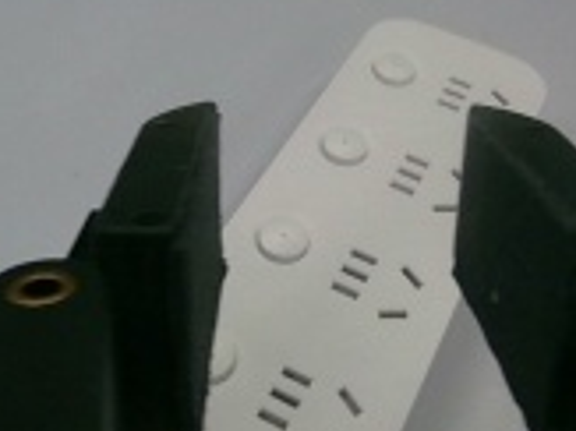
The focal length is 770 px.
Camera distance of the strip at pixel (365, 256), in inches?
8.5 in

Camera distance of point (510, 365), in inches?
3.7 in

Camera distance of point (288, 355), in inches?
7.7 in

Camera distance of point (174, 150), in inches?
3.6 in

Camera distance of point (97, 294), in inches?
2.9 in

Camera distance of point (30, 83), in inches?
11.6 in

